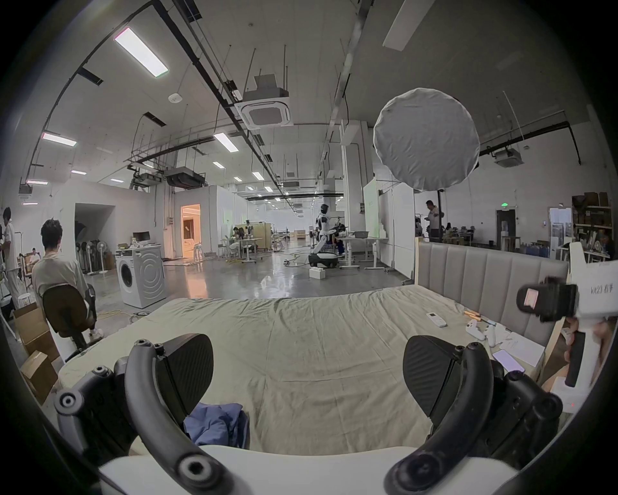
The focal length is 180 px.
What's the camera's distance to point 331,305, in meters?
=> About 1.096 meters from the camera.
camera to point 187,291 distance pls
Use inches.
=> Its depth is about 109.7 inches.
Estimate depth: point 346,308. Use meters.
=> It's 1.025 meters away.
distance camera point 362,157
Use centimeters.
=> The depth is 608.2 centimeters.
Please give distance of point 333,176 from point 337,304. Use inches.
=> approx 295.0 inches
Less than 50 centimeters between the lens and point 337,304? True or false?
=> False
